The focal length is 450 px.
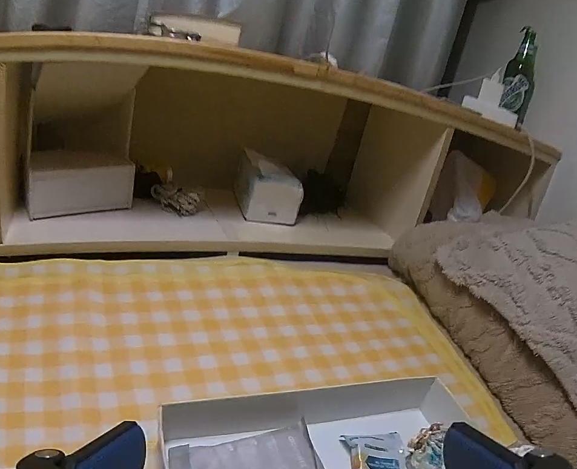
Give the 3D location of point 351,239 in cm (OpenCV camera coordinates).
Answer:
(11.4, 0.7, 81.8)

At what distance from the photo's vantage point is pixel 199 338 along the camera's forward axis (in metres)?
0.520

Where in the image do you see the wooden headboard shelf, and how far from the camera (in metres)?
[199,242], 0.682 metres

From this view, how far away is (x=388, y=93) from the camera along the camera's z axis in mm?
672

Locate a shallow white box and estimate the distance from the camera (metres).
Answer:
(296, 403), 0.425 metres

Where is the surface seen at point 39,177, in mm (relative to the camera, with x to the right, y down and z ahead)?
(-370, -100, 605)

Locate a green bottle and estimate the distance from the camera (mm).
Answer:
[523, 73], 921 mm

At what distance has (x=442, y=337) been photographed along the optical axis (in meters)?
0.653

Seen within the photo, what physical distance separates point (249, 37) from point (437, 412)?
766 millimetres

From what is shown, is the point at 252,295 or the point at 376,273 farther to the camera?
the point at 376,273

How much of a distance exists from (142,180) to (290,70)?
333mm

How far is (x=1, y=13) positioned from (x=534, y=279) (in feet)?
3.306

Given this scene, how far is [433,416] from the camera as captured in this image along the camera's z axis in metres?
0.482

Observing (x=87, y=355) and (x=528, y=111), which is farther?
(x=528, y=111)

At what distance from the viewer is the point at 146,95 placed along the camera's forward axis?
767 mm

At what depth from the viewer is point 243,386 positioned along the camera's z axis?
0.472 m

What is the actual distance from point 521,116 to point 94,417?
107.0cm

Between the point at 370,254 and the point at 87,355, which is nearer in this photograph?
the point at 87,355

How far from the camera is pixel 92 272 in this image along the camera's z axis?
566 millimetres

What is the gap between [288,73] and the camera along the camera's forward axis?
23.79 inches
